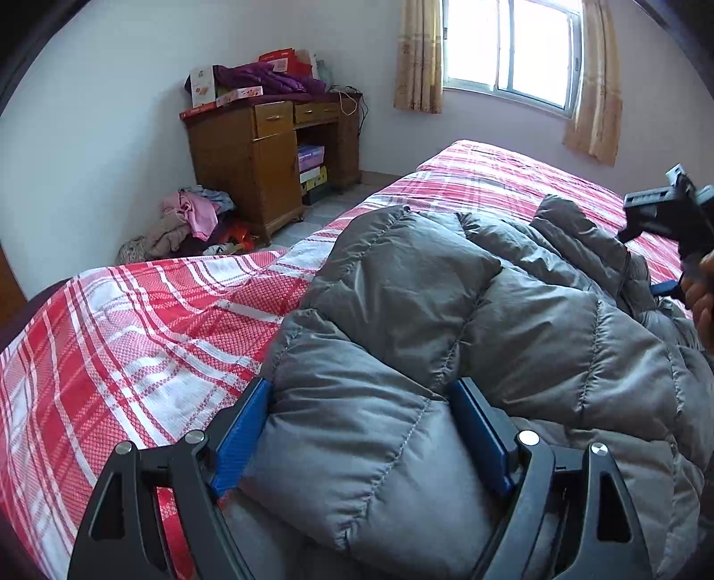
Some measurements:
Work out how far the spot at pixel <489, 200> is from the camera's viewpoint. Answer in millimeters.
About 344 mm.

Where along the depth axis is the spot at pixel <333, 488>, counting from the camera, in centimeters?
7.0 cm or so.

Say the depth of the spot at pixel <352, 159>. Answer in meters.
1.821 m, roughly.

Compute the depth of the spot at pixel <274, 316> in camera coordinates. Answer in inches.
Around 6.9 in.

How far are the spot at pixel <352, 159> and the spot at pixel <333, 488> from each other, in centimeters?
Around 209.7 cm.

